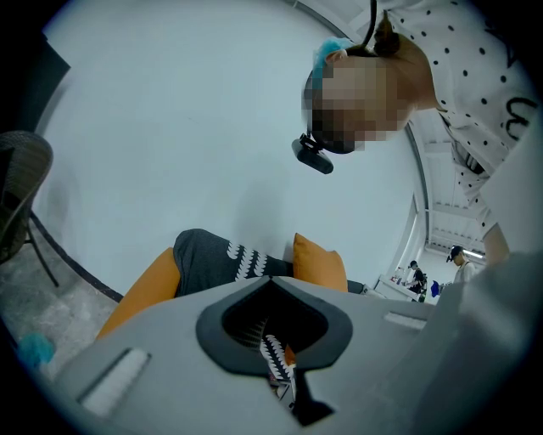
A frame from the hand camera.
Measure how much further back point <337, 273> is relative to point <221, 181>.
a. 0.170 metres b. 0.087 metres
b.
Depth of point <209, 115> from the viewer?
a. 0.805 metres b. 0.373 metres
b.
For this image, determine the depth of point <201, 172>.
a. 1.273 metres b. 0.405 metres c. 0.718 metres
b.
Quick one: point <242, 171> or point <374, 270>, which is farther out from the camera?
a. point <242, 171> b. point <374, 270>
b.
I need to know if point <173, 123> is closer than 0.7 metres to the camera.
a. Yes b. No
a.
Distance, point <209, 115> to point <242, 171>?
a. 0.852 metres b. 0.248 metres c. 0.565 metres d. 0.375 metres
b.
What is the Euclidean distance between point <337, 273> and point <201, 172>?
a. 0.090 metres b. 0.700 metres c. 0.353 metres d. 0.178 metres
b.
